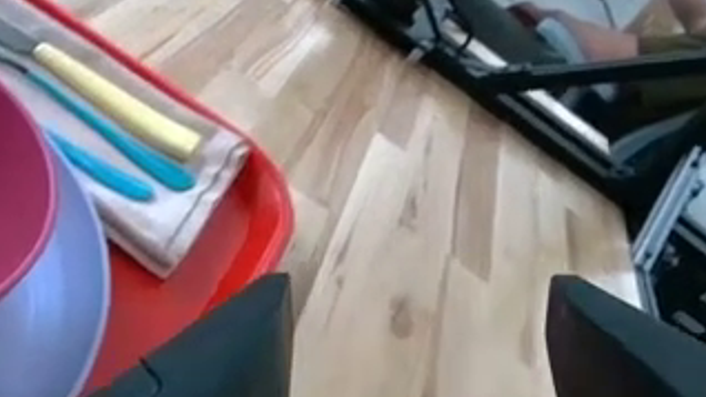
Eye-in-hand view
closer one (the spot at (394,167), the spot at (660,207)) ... the spot at (394,167)
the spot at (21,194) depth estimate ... 27.3 cm
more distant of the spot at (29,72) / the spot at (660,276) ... the spot at (660,276)
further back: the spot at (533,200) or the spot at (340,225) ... the spot at (533,200)
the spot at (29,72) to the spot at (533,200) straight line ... 47.4 cm
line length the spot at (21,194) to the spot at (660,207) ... 68.0 cm
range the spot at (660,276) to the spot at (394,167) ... 42.3 cm
